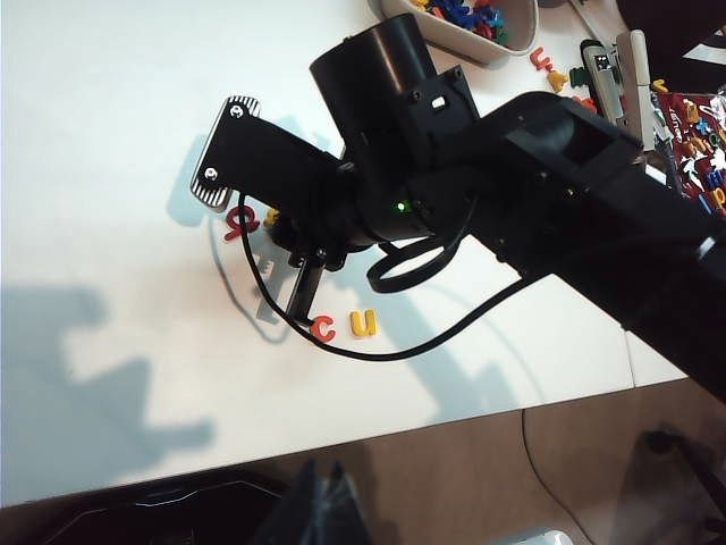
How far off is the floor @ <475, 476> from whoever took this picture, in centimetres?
135.0 cm.

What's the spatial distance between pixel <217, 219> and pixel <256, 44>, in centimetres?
17.3 cm.

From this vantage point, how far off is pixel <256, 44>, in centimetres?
47.6 cm.

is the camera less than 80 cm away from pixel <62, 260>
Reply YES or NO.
YES.

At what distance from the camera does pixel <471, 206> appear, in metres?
0.230 m.

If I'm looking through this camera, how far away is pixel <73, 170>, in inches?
15.4 in.

